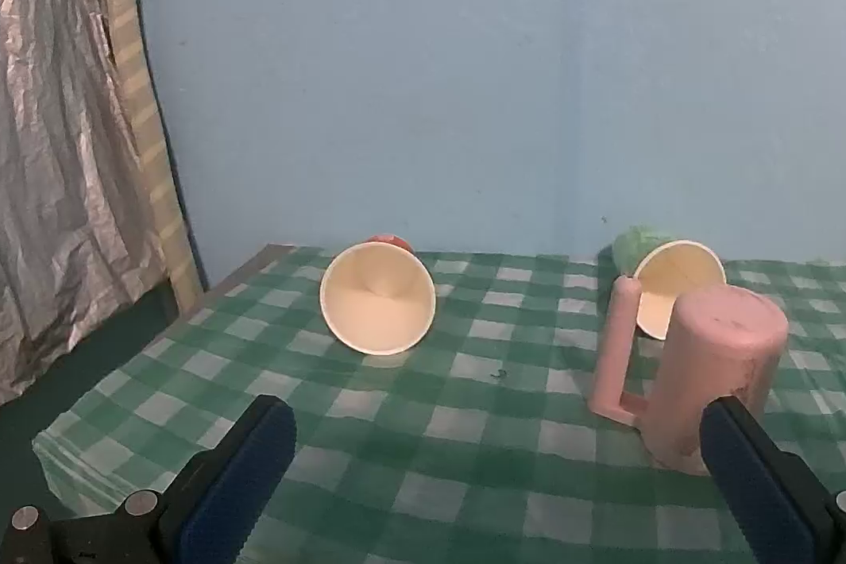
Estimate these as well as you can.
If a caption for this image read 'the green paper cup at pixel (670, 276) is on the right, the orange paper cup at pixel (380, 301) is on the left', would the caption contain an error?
no
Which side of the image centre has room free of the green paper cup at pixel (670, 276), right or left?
left
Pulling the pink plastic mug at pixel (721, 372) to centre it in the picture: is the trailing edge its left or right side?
right
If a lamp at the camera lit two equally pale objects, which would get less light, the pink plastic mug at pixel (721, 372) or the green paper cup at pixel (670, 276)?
the green paper cup
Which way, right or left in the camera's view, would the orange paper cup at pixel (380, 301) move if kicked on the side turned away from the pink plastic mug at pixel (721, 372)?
right
